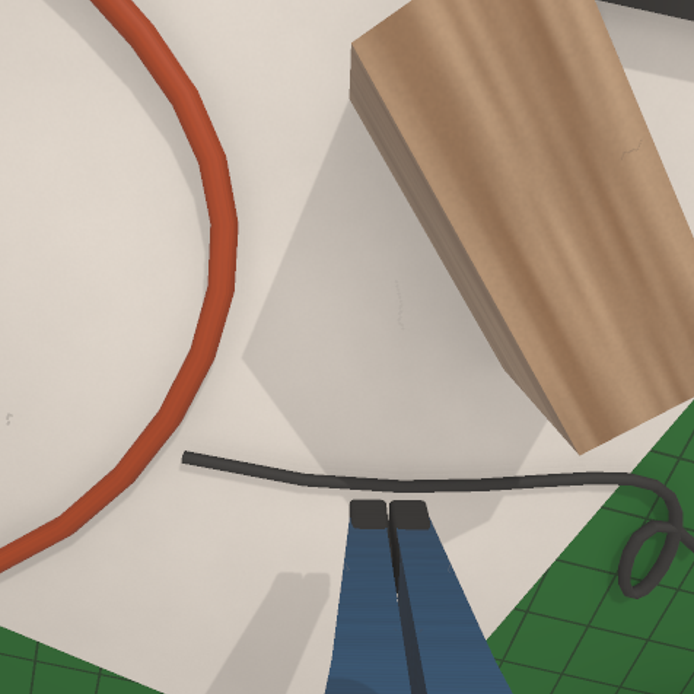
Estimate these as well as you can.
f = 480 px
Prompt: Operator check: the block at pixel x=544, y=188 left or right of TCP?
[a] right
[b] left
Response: [a] right

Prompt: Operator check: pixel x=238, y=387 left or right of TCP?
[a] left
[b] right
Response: [a] left

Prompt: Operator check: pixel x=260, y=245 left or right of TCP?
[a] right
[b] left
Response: [b] left

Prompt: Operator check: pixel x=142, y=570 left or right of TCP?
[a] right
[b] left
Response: [b] left

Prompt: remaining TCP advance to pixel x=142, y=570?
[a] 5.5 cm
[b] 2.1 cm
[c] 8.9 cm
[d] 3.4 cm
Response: [d] 3.4 cm

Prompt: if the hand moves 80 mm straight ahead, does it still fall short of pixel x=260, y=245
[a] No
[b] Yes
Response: [a] No

